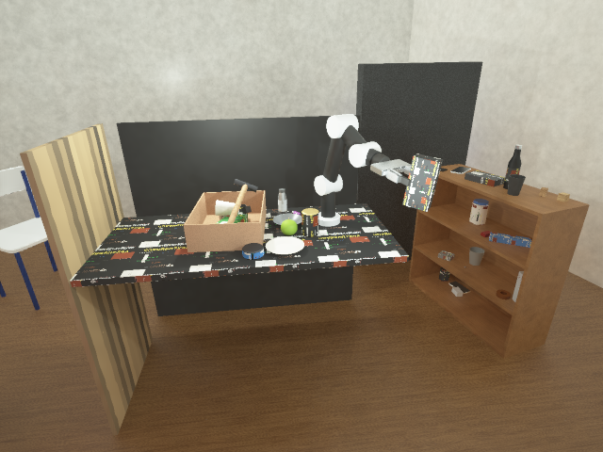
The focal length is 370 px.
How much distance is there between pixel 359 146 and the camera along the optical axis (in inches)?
54.67

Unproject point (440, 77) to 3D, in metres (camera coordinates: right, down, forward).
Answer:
(0.920, -0.983, 2.420)

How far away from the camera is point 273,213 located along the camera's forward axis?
6.056 ft

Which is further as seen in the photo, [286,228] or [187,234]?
[286,228]

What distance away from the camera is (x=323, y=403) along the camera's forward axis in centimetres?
173.3

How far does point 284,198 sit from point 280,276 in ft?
2.358

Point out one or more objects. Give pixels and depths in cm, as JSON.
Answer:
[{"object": "box", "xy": [422, 182], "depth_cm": 120.2}, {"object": "can", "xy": [310, 222], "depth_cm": 155.0}, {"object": "hammer", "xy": [240, 198], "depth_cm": 161.7}, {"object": "plate", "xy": [285, 245], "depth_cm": 150.8}]

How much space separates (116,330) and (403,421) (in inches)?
53.51

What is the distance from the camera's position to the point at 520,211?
2078mm

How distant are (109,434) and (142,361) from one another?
16.16 inches

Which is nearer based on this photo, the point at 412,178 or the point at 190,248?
the point at 412,178

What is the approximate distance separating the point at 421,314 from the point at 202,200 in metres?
1.535

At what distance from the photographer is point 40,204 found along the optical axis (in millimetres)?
1166

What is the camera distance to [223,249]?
1.475m

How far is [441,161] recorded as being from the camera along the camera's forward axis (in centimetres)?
115.9

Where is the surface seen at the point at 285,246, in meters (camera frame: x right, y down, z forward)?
(-0.064, 0.083, 1.500)

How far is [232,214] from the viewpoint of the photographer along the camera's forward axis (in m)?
1.537

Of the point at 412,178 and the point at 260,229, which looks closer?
the point at 412,178
